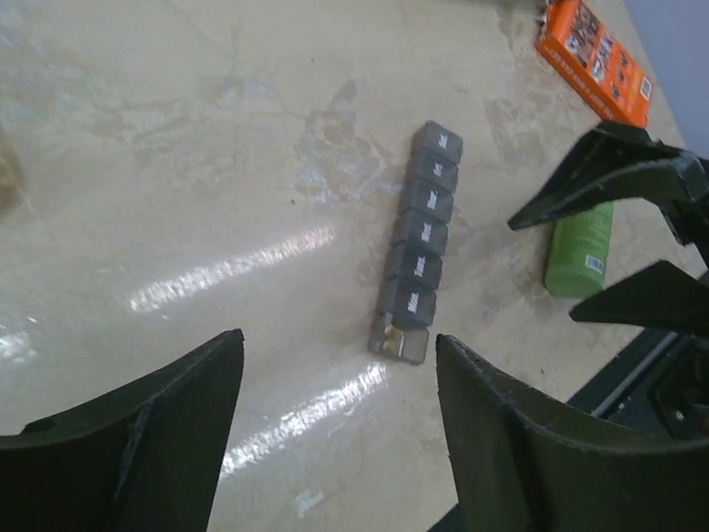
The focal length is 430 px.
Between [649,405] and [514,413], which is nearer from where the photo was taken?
[514,413]

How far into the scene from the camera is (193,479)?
0.103 meters

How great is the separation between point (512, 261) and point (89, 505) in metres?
0.389

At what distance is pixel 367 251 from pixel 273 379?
4.63 inches

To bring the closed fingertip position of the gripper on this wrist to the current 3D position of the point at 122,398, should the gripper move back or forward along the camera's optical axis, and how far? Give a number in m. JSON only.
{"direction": "back", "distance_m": 0.062}

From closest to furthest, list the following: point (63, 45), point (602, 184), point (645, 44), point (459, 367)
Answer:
point (459, 367) → point (602, 184) → point (63, 45) → point (645, 44)

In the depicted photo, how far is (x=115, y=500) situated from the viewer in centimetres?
7.0

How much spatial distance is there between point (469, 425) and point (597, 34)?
0.587 meters

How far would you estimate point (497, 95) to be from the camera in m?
0.444

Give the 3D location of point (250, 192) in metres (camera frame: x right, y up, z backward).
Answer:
(-0.076, 0.053, -0.297)

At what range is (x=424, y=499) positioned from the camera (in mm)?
312

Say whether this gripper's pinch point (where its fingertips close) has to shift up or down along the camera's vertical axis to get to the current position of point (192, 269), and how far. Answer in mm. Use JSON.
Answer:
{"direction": "up", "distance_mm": 24}

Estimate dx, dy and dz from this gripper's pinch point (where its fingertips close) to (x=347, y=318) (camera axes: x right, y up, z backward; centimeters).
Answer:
(-0.2, -1.1, -16.4)

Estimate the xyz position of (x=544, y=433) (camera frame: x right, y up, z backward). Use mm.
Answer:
(29, -26, -67)

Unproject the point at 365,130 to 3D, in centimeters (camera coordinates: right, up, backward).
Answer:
(0.3, 11.4, -35.4)

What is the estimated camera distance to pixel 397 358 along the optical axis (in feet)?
1.056

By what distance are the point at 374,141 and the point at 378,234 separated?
0.264 ft

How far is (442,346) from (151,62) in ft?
0.893

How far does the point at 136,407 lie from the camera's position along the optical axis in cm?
8.1

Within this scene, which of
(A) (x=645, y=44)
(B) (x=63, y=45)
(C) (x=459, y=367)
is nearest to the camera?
(C) (x=459, y=367)

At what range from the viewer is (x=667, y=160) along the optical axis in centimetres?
20.1

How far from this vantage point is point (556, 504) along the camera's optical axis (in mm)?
61

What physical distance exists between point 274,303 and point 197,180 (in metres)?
0.095

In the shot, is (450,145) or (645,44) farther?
(645,44)

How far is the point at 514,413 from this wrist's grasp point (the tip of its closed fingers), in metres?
0.078

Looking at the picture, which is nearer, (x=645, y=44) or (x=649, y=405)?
(x=649, y=405)

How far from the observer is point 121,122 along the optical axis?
0.266m
